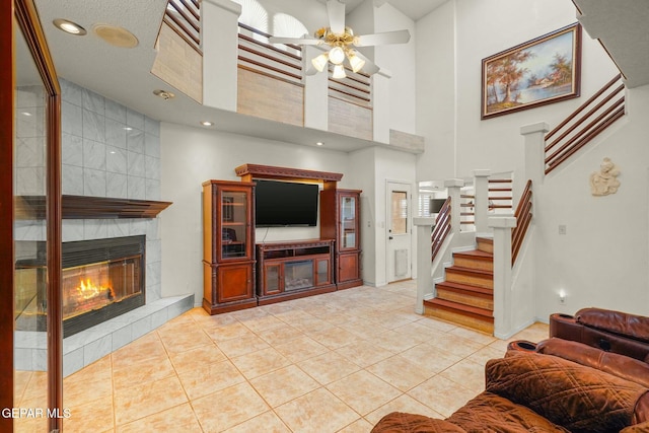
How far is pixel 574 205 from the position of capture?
3.68 meters

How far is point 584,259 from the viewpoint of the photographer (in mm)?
3617

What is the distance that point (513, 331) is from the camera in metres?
3.48

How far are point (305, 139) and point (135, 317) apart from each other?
3712 mm

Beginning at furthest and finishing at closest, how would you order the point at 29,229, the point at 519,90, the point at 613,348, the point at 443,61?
the point at 443,61
the point at 519,90
the point at 613,348
the point at 29,229

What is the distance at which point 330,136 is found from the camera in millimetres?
5129

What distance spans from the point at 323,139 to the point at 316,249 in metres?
2.05

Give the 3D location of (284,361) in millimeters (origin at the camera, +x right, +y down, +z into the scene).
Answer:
(-392, 1420, 2863)

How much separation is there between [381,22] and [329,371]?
633 centimetres

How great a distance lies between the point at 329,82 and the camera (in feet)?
17.7

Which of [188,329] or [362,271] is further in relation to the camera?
[362,271]

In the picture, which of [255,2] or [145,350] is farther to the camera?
[255,2]

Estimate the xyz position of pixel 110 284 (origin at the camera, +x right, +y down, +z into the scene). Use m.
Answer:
(-2.58, 0.82, 3.52)

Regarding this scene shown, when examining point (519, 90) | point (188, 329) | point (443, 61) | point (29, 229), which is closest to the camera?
point (29, 229)

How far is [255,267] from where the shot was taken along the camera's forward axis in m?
4.64

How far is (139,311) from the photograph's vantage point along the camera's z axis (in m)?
3.72

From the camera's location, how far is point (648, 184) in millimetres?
3168

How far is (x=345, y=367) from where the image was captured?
274cm

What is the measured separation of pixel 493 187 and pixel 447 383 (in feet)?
14.3

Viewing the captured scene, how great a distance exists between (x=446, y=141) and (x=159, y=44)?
5.19 metres

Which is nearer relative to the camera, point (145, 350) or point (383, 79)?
point (145, 350)

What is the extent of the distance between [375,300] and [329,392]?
2616 mm

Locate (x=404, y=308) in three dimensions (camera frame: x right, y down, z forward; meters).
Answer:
(1.20, 1.39, 4.41)
